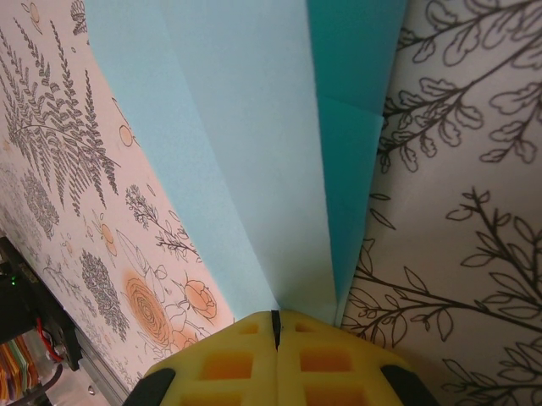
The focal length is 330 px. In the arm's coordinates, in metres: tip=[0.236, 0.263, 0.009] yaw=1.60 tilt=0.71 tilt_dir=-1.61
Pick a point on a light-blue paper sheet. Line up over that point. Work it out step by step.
Light-blue paper sheet: pixel (251, 99)
Going straight down, the gripper lands at: (282, 324)
Offset right in the picture ≈ -0.002 m
Offset up in the picture ≈ 0.062 m
Picture right, in the arm's axes = (cos(yaw), sin(yaw)) = (cos(1.60), sin(1.60)) = (-0.029, 1.000)
Picture up, in the arm's axes = (-sin(yaw), cos(yaw)) = (-1.000, -0.029)
Move = offset right × picture right + offset up × picture up = -0.002 × (-0.029, 1.000) + 0.062 × (-1.000, -0.029) = (-0.062, -0.004) m
Target = tip + move = (0.236, 0.263) + (-0.062, -0.004) = (0.174, 0.259) m
Distance to move = √((-0.062)² + (-0.004)²) = 0.062 m
Already lined up (within 0.02 m)? 0.062 ≥ 0.02, so no
